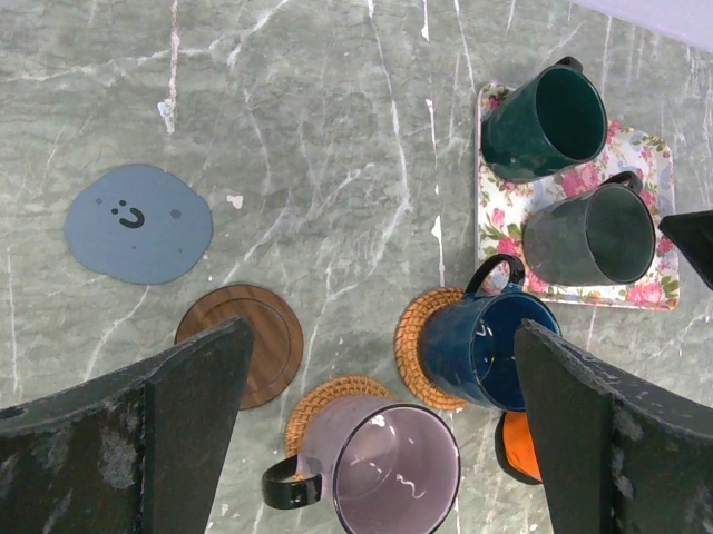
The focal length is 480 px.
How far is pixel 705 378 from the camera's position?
56.4cm

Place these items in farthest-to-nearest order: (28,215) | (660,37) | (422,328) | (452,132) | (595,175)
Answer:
(660,37)
(595,175)
(452,132)
(422,328)
(28,215)

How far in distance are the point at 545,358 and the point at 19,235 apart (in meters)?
0.333

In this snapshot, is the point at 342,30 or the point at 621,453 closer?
the point at 621,453

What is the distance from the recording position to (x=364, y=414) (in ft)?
0.979

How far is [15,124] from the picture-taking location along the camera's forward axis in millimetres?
328

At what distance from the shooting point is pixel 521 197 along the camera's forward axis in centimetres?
47.9

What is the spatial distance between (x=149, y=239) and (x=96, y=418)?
28.9 centimetres

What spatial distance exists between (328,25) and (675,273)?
1.562ft

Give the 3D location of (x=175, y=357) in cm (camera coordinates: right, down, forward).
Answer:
(-4.0, 2.0, 11.0)

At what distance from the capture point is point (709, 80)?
647 mm

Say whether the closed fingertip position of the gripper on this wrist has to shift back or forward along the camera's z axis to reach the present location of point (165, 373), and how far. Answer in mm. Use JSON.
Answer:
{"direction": "back", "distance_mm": 48}

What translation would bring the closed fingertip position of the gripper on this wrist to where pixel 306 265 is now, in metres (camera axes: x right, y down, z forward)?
(-0.046, -0.020, 0.239)

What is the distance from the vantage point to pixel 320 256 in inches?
15.50

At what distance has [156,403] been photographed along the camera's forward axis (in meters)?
0.096

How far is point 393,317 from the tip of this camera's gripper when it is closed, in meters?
0.265

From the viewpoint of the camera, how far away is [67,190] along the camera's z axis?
33.4 cm

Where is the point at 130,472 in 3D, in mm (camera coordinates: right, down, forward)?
(-40, 36, 88)

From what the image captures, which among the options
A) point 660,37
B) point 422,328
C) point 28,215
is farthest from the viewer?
point 660,37

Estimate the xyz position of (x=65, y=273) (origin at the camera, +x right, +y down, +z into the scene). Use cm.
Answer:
(-18.8, 0.4, 32.7)

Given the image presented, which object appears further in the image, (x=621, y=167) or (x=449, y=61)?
(x=621, y=167)

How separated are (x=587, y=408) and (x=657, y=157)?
0.607 metres

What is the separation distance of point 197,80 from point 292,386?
0.243 meters

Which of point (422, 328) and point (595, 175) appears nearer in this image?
point (422, 328)

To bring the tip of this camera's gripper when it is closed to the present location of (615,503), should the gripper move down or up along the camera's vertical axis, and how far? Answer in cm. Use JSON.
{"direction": "down", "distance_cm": 2.2}

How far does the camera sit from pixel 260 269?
37.5 centimetres

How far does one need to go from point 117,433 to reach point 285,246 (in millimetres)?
304
